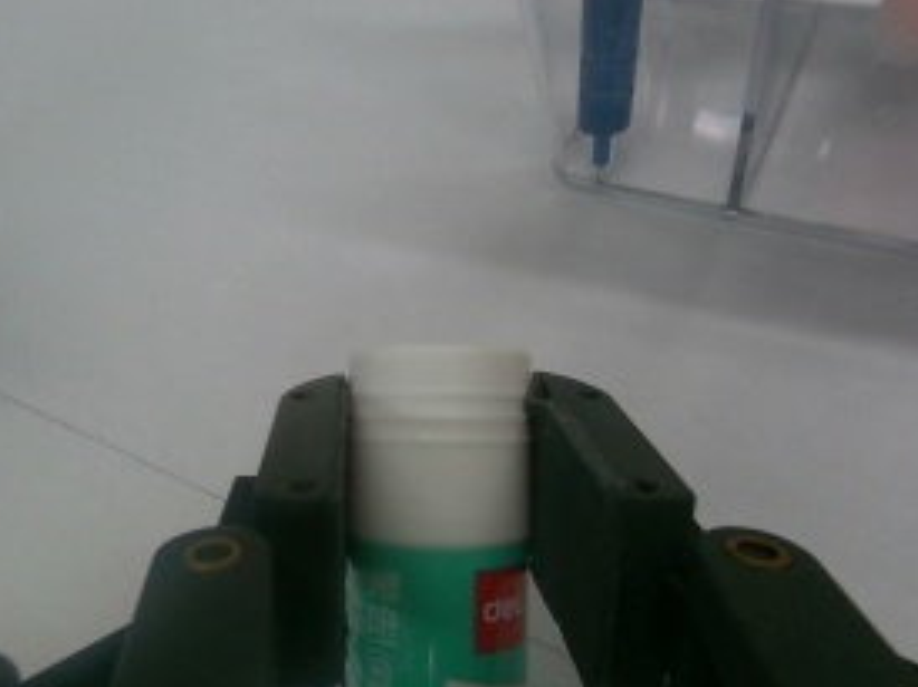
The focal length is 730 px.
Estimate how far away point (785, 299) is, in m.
0.15
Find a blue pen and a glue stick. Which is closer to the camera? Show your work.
Blue pen: pixel (608, 68), depth ≈ 14.4 cm
Glue stick: pixel (440, 547), depth ≈ 8.6 cm
Compare the depths: 8.6 < 14.4
Closer: glue stick
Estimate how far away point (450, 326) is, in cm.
17.1
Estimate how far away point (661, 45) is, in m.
0.17
